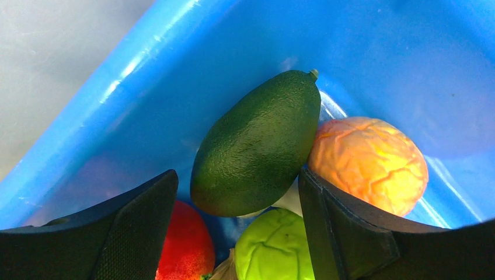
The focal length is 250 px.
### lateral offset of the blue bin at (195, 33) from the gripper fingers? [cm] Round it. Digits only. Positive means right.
-1

